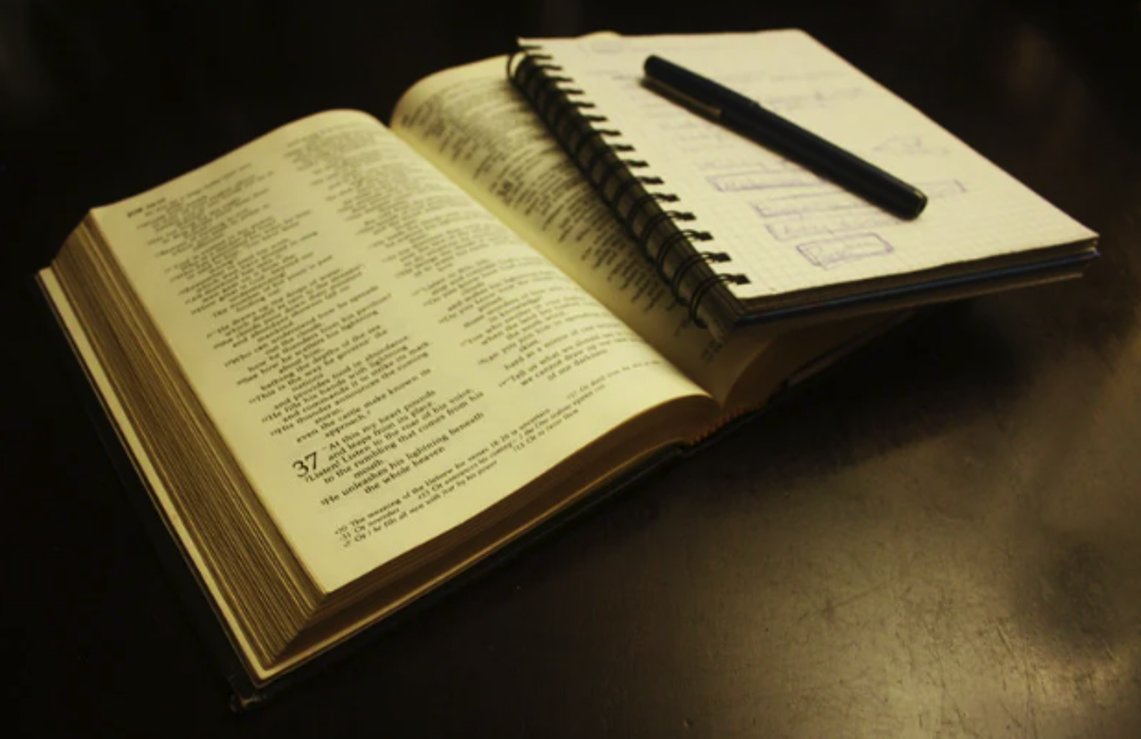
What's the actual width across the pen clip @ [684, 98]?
Around 0.004 m, I'd say.
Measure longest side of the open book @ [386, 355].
I'd guess 0.271 m.
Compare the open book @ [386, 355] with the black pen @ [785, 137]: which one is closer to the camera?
The open book is closer to the camera.
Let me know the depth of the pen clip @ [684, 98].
I'd estimate 0.471 m.
